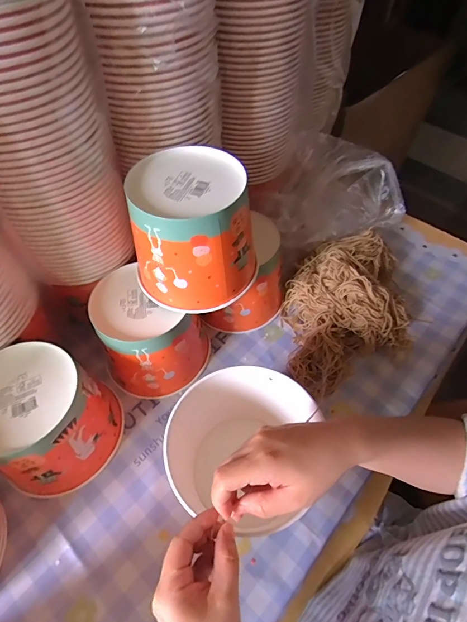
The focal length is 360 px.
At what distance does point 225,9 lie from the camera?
0.415 metres

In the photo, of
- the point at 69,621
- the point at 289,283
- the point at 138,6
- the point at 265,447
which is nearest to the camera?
the point at 265,447

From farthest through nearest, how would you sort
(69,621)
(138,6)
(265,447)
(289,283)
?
1. (289,283)
2. (69,621)
3. (138,6)
4. (265,447)

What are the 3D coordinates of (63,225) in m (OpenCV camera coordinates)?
(-0.192, -0.097, 0.404)

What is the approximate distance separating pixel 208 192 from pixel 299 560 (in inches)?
16.99

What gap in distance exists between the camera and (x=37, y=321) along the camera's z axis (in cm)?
54.1

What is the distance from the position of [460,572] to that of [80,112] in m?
0.500

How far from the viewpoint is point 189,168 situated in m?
0.411

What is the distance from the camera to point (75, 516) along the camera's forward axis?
44.3 cm

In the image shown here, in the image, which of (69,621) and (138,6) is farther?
(69,621)

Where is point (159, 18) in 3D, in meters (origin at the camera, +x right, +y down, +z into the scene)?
(-0.068, -0.269, 0.329)

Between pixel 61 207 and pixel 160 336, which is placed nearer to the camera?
pixel 61 207

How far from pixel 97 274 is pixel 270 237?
0.818ft

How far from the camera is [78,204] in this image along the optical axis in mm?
394

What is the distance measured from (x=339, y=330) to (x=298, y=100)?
36.6 centimetres

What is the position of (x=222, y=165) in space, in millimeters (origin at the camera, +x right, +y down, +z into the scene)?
(-13, -165, 405)

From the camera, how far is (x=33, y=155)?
33.5 cm

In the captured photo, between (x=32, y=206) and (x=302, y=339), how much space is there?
41.0cm

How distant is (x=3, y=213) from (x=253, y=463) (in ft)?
1.145

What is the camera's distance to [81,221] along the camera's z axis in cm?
41.0

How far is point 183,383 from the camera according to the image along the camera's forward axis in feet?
1.724

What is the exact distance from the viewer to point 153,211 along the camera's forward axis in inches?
14.49

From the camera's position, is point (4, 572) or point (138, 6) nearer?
point (138, 6)
